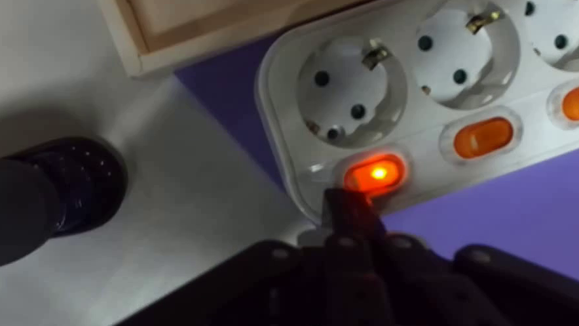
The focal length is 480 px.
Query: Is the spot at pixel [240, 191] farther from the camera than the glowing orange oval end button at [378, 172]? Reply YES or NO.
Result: YES
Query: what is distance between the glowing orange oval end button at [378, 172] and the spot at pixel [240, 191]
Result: 6 cm
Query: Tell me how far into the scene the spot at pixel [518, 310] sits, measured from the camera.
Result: 11 cm
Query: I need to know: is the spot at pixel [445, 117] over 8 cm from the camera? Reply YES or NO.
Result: YES
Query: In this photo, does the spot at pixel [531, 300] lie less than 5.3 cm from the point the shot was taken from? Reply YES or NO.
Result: NO
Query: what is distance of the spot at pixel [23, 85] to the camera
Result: 19 cm
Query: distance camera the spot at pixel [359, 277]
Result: 10 cm
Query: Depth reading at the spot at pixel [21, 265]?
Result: 20 cm
